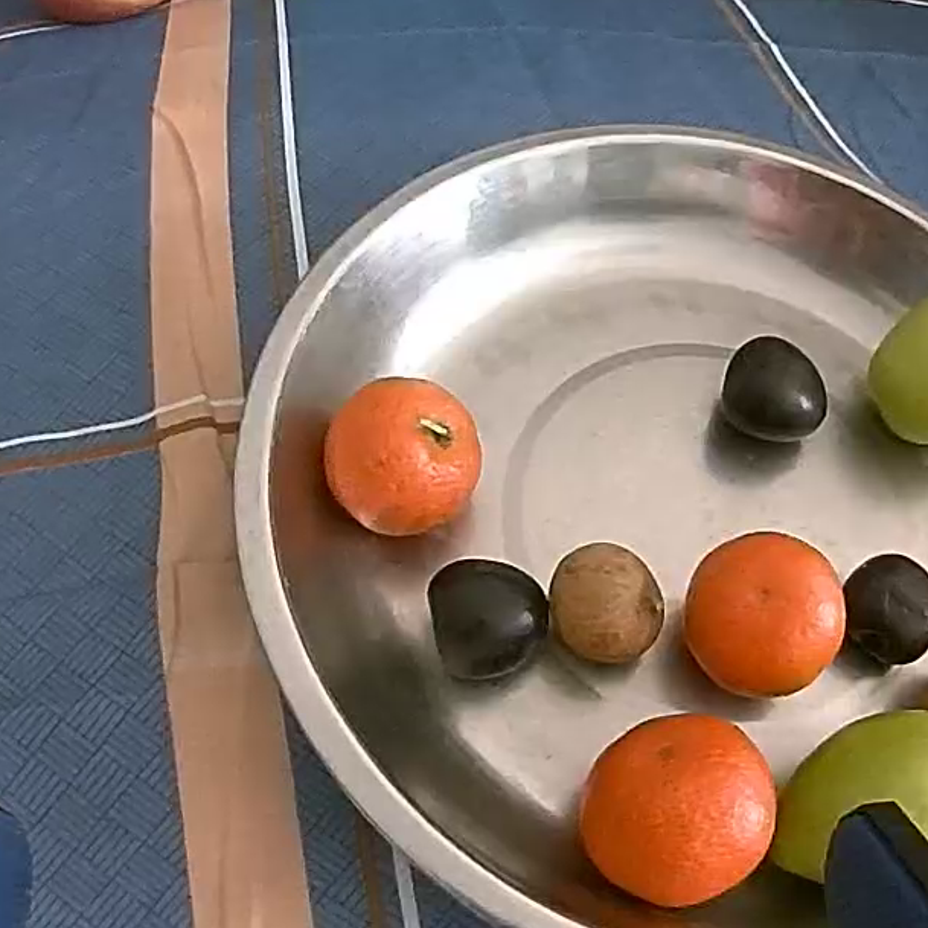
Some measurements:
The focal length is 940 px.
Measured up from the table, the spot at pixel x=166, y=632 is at 0 mm.
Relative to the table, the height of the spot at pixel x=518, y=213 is 18 mm.
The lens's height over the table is 197 mm.
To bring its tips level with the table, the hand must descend 66 mm.
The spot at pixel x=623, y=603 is 20 mm above the table.
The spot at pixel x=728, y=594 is 24 mm above the table.
